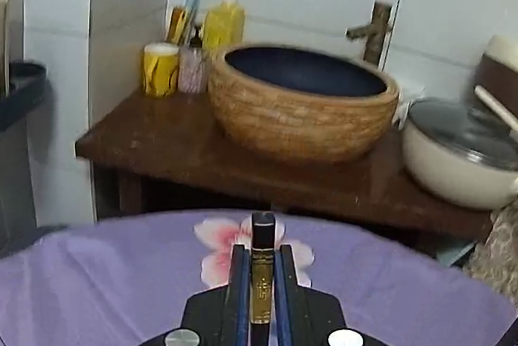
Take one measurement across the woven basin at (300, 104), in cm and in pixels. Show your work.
Real size ≈ 34.1 cm
Edges: (209, 86), (390, 124)
Size in pixels = √((390 - 209)² + (124 - 86)²) = 185 px
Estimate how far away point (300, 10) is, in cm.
102.7
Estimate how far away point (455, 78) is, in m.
1.04
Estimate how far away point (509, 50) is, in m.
0.82
